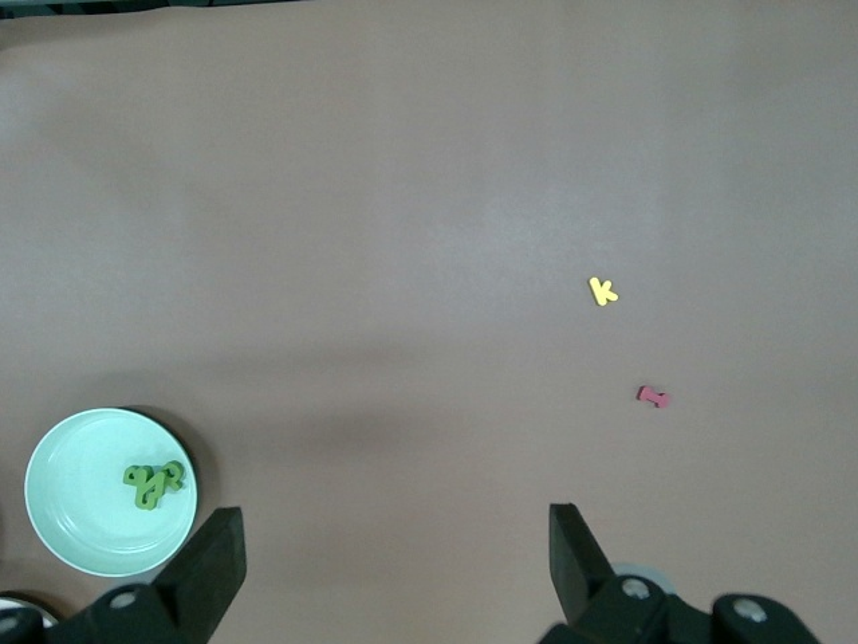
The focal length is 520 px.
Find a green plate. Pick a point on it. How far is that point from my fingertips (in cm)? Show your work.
Where the fingertips would meet: pixel (397, 513), depth ≈ 16.4 cm
Green plate: pixel (87, 519), depth ≈ 61.5 cm
Ahead = object depth − fingertip depth = 61.5 − 16.4 = 45.1 cm
Right of the fingertips ≈ -40.1 cm
Down from the fingertips ≈ 17.4 cm
Distance = √(ahead² + right² + down²) = √(45.1² + (-40.1)² + 17.4²) = 62.8 cm
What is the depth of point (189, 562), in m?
0.118
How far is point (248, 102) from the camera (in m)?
0.585
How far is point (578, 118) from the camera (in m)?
0.580
